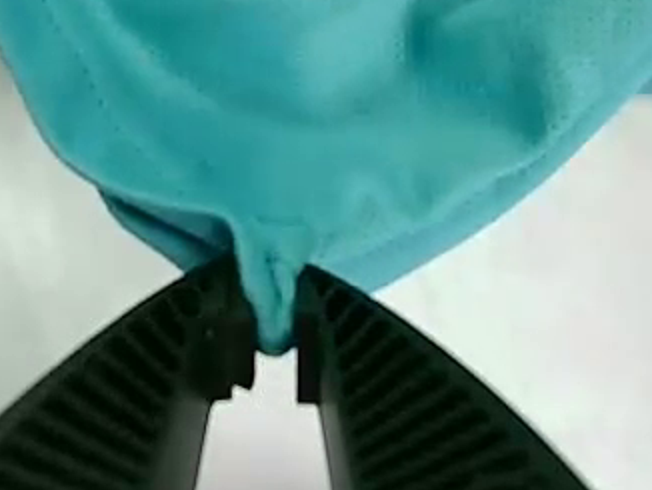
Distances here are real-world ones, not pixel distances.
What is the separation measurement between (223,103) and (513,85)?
0.157ft

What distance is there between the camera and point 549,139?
14.7cm

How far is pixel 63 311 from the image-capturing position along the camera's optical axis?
18.4cm

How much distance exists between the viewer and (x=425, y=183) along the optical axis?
151 millimetres

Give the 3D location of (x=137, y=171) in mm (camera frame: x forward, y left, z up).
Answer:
(143, 30, 12)

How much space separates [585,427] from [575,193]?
0.195 feet

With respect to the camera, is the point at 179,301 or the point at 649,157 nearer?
the point at 179,301

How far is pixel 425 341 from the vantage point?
0.11 meters

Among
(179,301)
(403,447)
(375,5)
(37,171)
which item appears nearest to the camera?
(403,447)

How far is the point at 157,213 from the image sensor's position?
14.1 cm

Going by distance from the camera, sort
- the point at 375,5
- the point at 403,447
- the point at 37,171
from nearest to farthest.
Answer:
1. the point at 403,447
2. the point at 375,5
3. the point at 37,171

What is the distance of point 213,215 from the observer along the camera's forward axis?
0.14 metres

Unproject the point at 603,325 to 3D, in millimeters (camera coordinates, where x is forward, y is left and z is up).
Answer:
(192, -58, -16)

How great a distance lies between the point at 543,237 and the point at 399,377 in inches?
3.26

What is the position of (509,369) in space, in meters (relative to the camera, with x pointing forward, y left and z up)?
(0.197, -0.039, -0.026)

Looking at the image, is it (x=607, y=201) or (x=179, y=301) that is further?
(x=607, y=201)

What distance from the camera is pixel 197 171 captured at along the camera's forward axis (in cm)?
14.7

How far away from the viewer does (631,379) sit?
20.0 cm

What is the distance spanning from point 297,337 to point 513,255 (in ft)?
0.23

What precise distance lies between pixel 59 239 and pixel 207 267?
56mm

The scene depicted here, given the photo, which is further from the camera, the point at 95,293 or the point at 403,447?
the point at 95,293

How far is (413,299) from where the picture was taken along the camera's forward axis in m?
0.19

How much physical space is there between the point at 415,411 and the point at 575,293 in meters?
0.10
